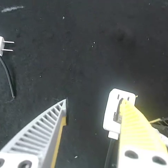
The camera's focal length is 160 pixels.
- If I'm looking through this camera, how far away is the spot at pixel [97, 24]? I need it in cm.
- Roughly 24 centimetres.
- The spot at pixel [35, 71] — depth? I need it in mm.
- I'd estimate 211 millimetres.
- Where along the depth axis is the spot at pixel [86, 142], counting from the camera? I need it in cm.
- Around 19 centimetres.
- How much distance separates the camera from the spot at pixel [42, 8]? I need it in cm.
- It's 25 centimetres away.
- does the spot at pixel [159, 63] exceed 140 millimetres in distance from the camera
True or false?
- True
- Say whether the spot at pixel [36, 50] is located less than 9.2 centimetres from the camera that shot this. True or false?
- False
